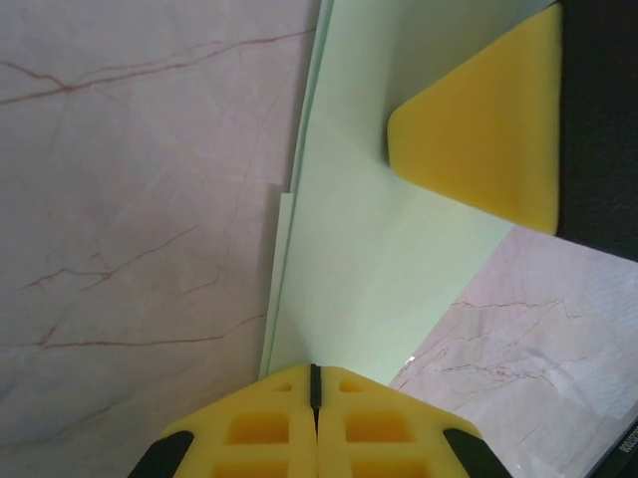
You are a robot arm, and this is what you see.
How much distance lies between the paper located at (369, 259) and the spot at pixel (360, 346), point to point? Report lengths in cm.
The Euclidean distance from the paper located at (369, 259) to the spot at pixel (360, 346) measures 2.4 centimetres.
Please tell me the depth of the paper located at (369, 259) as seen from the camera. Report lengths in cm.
The distance between the camera and the paper located at (369, 259) comes out to 9.8 centimetres.
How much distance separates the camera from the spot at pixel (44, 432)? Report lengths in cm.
The photo places the spot at pixel (44, 432) at a depth of 6.5 centimetres.
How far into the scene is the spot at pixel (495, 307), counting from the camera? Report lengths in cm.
The estimated depth of the spot at pixel (495, 307) from the camera is 14.2 centimetres.
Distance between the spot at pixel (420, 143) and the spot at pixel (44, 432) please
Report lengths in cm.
The spot at pixel (44, 432) lies at a distance from the spot at pixel (420, 143) of about 8.7 centimetres.
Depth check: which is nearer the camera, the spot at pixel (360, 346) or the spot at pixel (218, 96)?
Of the spot at pixel (360, 346) and the spot at pixel (218, 96), the shallower in depth is the spot at pixel (218, 96).
